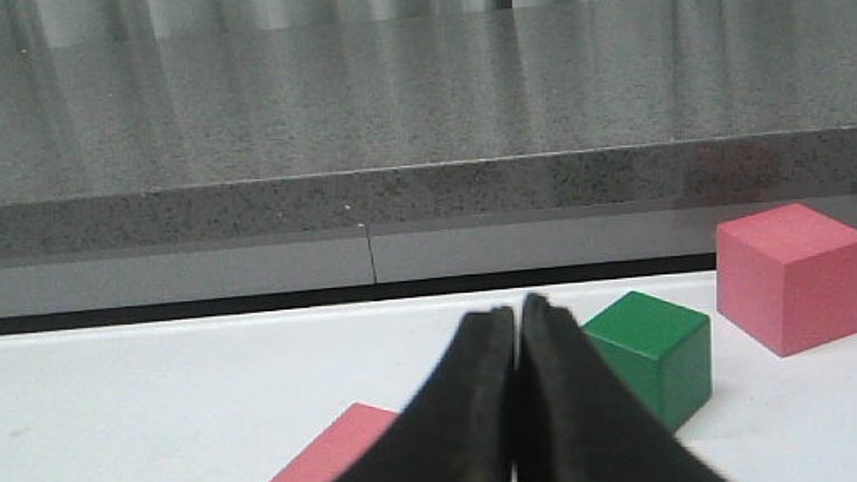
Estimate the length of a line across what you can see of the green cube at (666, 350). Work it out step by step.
Actual size ≈ 6.6 cm
Edge pixels: (619, 298), (708, 396)
Size in the image = √((708 - 619)² + (396 - 298)²) = 132 px
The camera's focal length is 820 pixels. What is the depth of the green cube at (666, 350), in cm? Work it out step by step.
Distance from the camera = focal length · actual size / size in the image = 820 · 6.6 / 132 = 41.0 cm
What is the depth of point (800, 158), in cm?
53.1
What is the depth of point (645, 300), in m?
0.435
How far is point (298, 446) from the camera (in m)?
0.427
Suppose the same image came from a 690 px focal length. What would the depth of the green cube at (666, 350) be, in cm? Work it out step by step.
Distance from the camera = focal length · actual size / size in the image = 690 · 6.6 / 132 = 34.5 cm
